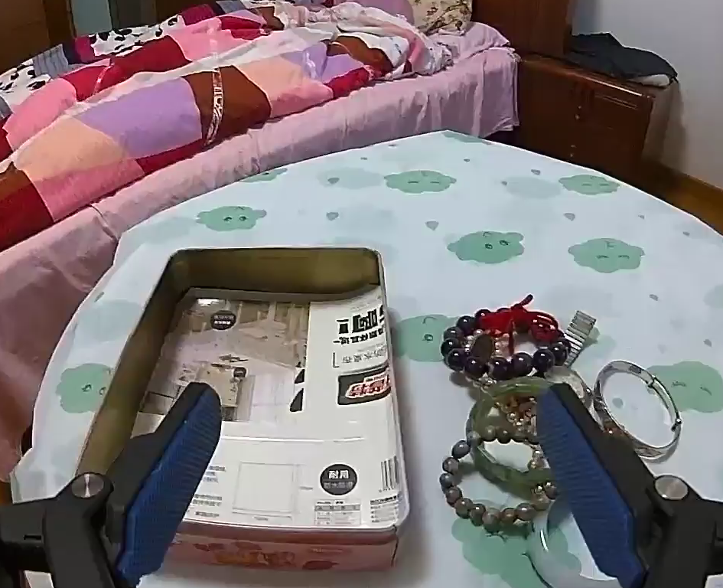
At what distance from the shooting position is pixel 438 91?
1277mm

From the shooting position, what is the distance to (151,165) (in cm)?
83.5

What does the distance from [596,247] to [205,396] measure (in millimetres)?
360

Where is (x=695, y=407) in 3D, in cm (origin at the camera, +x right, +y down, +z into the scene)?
(21.0, 7.6, 23.8)

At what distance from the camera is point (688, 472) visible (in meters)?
0.207

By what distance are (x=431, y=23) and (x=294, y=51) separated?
2.135ft

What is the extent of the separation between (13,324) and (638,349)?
0.890 metres

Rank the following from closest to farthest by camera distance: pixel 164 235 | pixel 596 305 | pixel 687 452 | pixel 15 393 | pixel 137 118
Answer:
pixel 687 452, pixel 596 305, pixel 164 235, pixel 15 393, pixel 137 118

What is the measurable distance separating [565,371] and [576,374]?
1.1 centimetres

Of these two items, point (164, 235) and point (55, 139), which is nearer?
point (164, 235)

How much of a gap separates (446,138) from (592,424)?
488 millimetres

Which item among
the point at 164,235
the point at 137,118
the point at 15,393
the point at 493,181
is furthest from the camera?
the point at 137,118

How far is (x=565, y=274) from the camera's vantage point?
0.348 meters

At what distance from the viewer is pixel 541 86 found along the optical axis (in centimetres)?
148.0

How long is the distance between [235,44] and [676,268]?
1244 mm

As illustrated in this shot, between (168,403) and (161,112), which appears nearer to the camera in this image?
(168,403)

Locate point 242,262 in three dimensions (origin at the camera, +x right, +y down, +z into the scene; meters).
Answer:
(-0.083, -0.021, 0.321)

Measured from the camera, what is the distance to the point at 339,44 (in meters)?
1.249

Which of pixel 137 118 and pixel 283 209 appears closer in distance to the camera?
pixel 283 209

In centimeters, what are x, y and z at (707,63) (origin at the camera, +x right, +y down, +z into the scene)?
(130.3, -84.4, 125.8)

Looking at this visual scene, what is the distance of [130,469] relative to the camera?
7.8cm

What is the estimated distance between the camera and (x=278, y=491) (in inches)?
8.73

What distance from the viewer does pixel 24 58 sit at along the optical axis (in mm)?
2157
